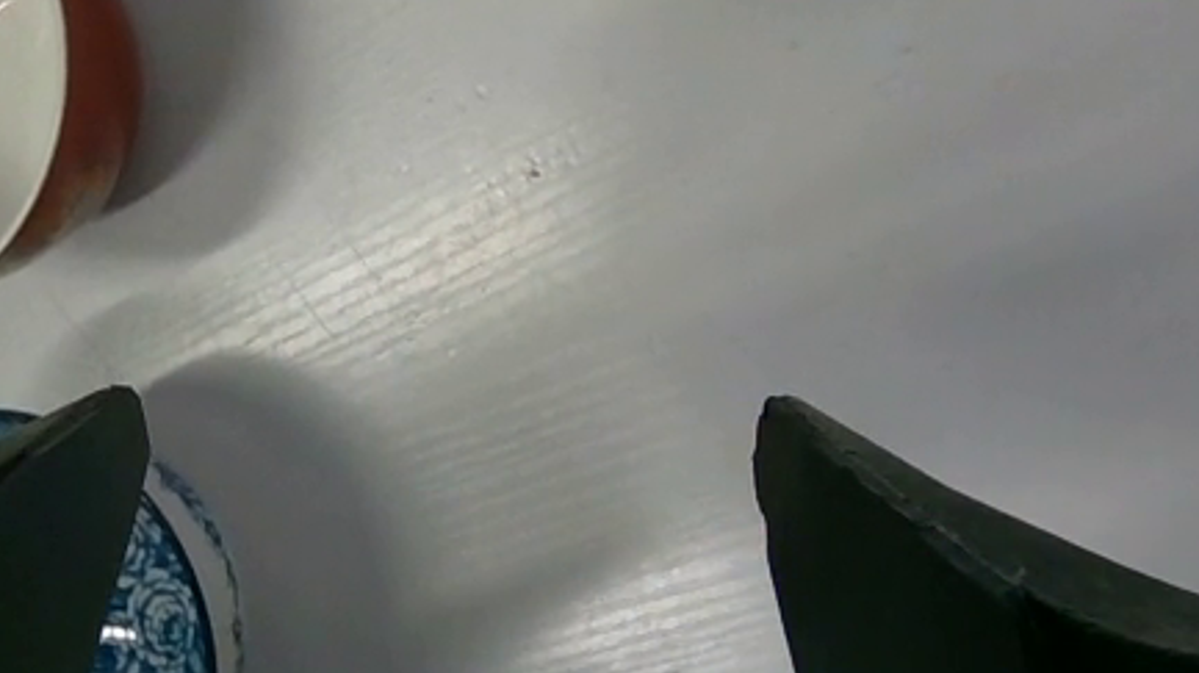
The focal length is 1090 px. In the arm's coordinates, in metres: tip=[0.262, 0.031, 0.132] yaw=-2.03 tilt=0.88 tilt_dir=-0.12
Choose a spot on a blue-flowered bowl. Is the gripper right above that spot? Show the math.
Blue-flowered bowl: at (167, 666)
Going straight down, the gripper lands at: (656, 332)
Gap right in the image ≈ -0.117 m
Gap up in the image ≈ -0.087 m
Image right, in the arm's axes = (cos(yaw), sin(yaw)) = (cos(-2.03), sin(-2.03)) = (-0.443, -0.896)
Image up, in the arm's axes = (-sin(yaw), cos(yaw)) = (0.896, -0.443)
Move = gap right · image right + gap up · image up = -0.117 · (-0.443, -0.896) + (-0.087) · (0.896, -0.443) = (-0.026, 0.143) m
New position = tip + move = (0.262, 0.031) + (-0.026, 0.143) = (0.236, 0.174) m
Length of the move = √((-0.026)² + 0.143²) = 0.145 m
Lined up (within 0.02 m)? 0.145 ≥ 0.02, so no
